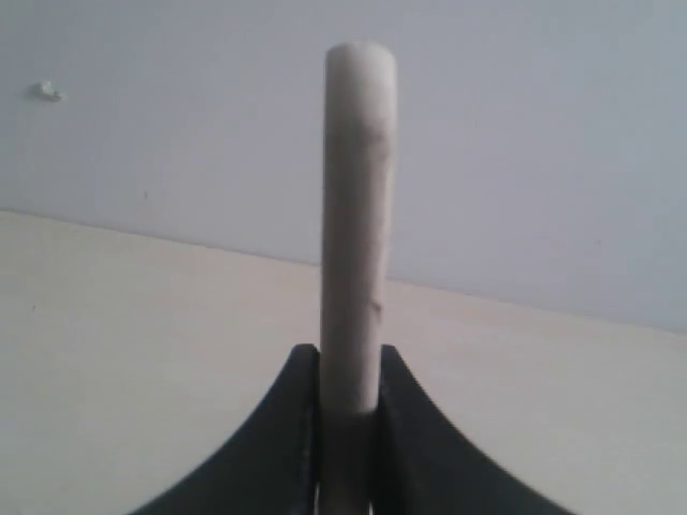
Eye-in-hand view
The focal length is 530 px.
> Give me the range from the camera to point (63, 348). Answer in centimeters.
38.5 centimeters.
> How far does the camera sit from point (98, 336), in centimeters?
40.2 centimeters.
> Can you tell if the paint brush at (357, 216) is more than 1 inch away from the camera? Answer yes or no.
Yes.
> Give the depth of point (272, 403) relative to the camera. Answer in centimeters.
9.0 centimeters.
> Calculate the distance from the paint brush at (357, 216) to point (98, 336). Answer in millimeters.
381 millimeters.
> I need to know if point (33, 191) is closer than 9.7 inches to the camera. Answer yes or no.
No.
